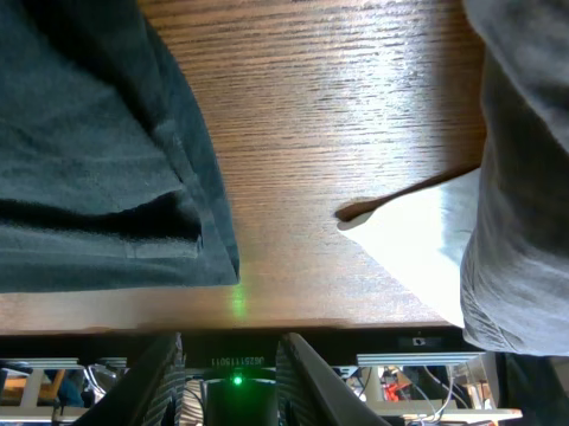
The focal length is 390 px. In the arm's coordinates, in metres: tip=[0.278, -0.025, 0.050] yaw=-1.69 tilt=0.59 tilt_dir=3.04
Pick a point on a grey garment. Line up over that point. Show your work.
Grey garment: at (536, 265)
Going straight down, the gripper lands at: (228, 158)
Gap right in the image ≈ 0.065 m
Gap up in the image ≈ 0.025 m (measured in the arm's xy plane; from this camera angle, the point appears below the landing spot)
Image right, in the arm's axes = (cos(yaw), sin(yaw)) = (cos(-1.69), sin(-1.69)) = (-0.119, -0.993)
Image up, in the arm's axes = (-sin(yaw), cos(yaw)) = (0.993, -0.119)
Move = gap right × image right + gap up × image up = 0.065 × (-0.119, -0.993) + 0.025 × (0.993, -0.119) = (0.017, -0.068) m
Target = tip + move = (0.278, -0.025) + (0.017, -0.068) = (0.295, -0.093) m
Length of the move = √(0.017² + (-0.068)²) = 0.070 m
Lined up to begin with (within 0.02 m)? 0.070 ≥ 0.02, so no
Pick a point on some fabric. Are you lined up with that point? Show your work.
Fabric: at (38, 187)
Going straight down, the gripper lands at: (228, 158)
Gap right in the image ≈ -0.061 m
Gap up in the image ≈ -0.001 m
Image right, in the arm's axes = (cos(yaw), sin(yaw)) = (cos(-1.69), sin(-1.69)) = (-0.119, -0.993)
Image up, in the arm's axes = (-sin(yaw), cos(yaw)) = (0.993, -0.119)
Move = gap right × image right + gap up × image up = -0.061 × (-0.119, -0.993) + (-0.001) × (0.993, -0.119) = (0.006, 0.061) m
Target = tip + move = (0.278, -0.025) + (0.006, 0.061) = (0.284, 0.036) m
Length of the move = √(0.006² + 0.061²) = 0.061 m
Lined up (within 0.02 m)? 0.061 ≥ 0.02, so no
